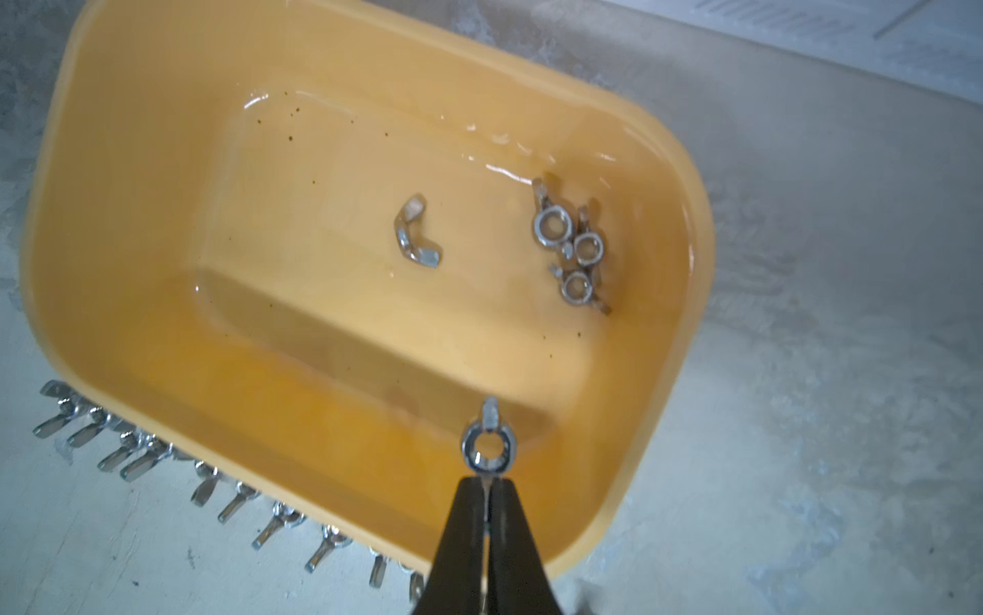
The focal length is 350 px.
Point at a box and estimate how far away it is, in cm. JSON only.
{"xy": [106, 240], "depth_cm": 15.5}
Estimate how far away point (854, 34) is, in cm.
14.2
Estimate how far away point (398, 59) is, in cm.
13.0
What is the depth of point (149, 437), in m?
0.21
